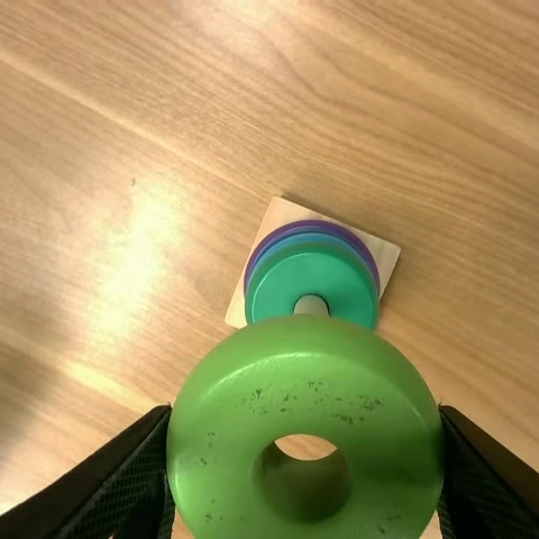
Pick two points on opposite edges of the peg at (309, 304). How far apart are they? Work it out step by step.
True span ≈ 1.3 cm
Endpoints: (295, 303), (327, 307)
Span in pixels = √((327 - 295)² + (307 - 303)²) = 32 px
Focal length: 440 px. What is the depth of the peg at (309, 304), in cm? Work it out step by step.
Distance = focal length × true span / span in pixels = 440 × 1.3 / 32 = 17.9 cm
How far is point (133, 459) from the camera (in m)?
0.071
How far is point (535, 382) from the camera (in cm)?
28.9
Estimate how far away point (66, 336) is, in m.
0.291
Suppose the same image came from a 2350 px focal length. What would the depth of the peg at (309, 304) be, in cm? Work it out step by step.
Distance = focal length × true span / span in pixels = 2350 × 1.3 / 32 = 95.5 cm
